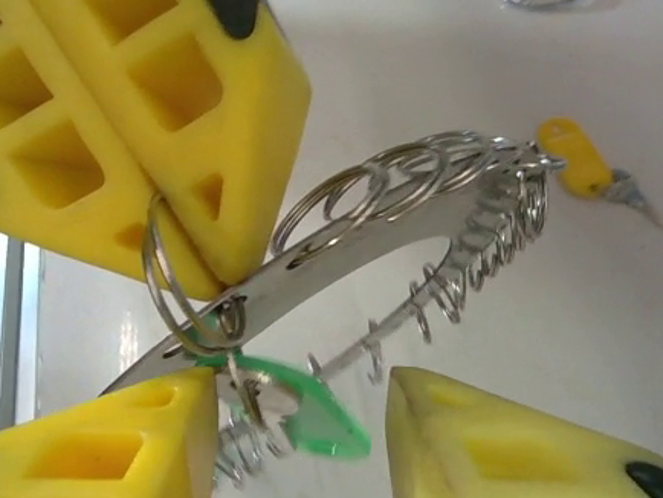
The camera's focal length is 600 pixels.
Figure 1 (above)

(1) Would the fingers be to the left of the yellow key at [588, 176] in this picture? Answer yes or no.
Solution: Yes.
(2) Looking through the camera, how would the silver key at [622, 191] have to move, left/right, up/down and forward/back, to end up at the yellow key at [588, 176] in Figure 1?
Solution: Left: 0.015 metres; up: 0.007 metres; forward: 0.002 metres.
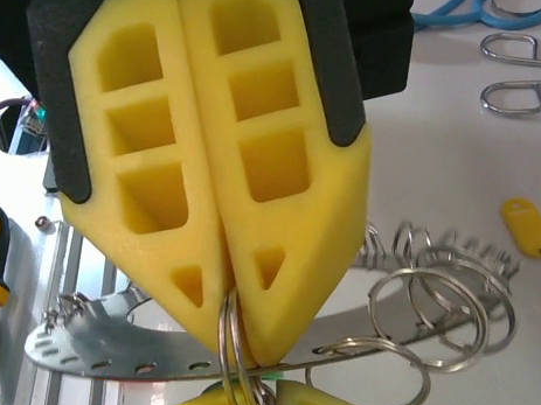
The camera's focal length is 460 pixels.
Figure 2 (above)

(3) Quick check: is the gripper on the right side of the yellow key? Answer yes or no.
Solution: No.
